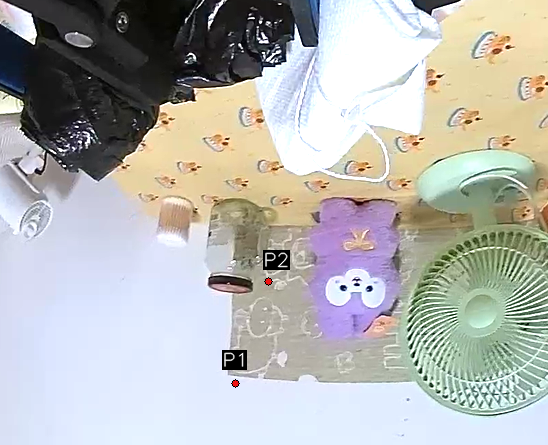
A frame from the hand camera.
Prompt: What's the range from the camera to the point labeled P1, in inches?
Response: 27.7 in.

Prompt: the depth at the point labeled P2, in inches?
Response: 29.7 in.

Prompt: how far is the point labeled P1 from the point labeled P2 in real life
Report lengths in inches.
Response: 7.7 in.

